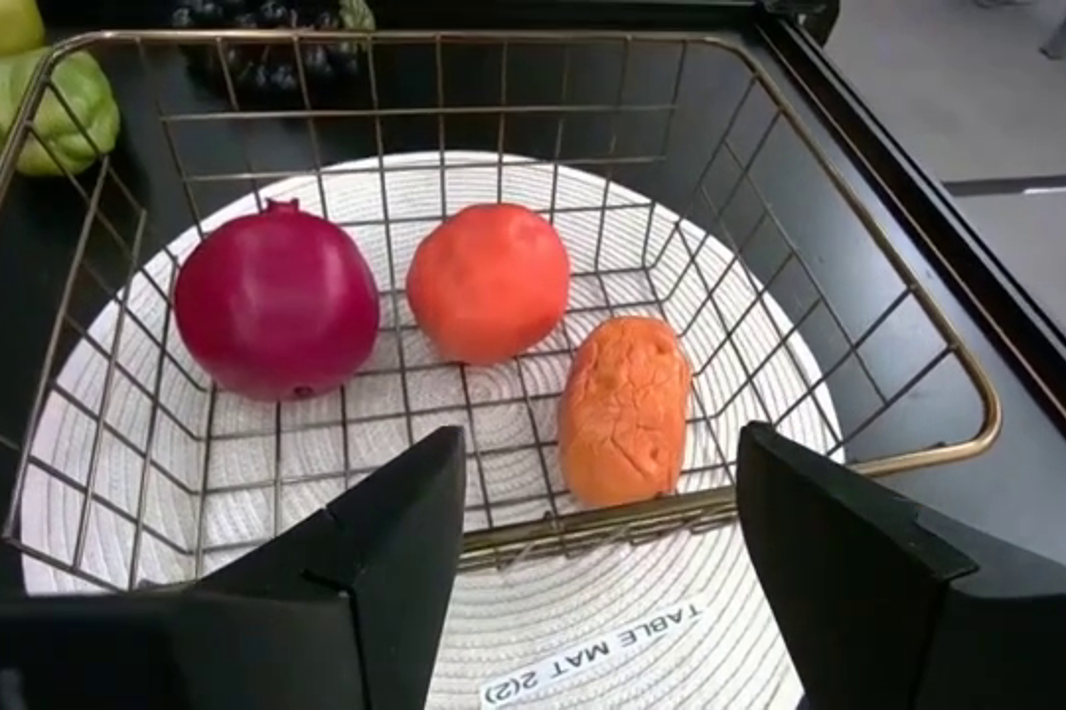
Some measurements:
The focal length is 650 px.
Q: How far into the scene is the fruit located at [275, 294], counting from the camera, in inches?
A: 9.7
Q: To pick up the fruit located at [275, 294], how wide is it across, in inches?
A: 3.0
